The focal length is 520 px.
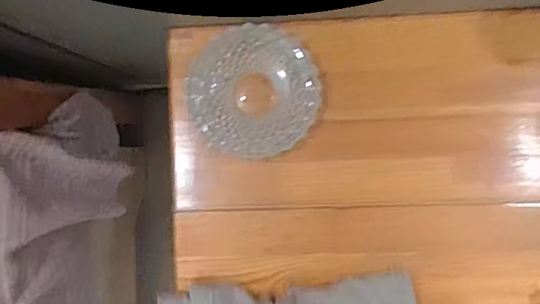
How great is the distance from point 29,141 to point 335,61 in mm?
381

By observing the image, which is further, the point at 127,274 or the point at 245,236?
the point at 127,274

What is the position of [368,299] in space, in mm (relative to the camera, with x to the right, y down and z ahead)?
(95, 142, 502)

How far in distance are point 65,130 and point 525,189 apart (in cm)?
55.0

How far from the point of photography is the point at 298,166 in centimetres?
50.6

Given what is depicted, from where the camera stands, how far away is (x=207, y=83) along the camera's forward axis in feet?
1.673

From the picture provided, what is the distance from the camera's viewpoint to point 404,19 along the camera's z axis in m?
0.508

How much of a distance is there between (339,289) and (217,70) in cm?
24.4

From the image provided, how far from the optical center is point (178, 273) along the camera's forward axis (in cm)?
51.9

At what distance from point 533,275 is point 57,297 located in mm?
561

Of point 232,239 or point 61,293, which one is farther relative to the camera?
point 61,293

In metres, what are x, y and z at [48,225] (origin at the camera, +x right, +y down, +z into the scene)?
(-0.273, 0.090, 0.642)

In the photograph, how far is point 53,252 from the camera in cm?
65.9

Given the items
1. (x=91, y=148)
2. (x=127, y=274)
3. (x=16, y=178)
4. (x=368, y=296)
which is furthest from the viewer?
(x=127, y=274)

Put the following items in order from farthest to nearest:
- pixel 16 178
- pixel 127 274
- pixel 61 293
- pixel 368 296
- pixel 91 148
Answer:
pixel 127 274 → pixel 91 148 → pixel 61 293 → pixel 16 178 → pixel 368 296

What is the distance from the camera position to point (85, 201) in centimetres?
69.5

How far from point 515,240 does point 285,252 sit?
8.87 inches

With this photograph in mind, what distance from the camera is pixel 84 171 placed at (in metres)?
0.689

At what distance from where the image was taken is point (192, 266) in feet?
1.695

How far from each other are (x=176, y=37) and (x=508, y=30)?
0.322 m

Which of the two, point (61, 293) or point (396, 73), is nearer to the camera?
point (396, 73)

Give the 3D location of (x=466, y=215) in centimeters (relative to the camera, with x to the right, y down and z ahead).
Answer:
(19.4, 6.2, 51.3)

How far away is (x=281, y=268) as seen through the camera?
0.512 m
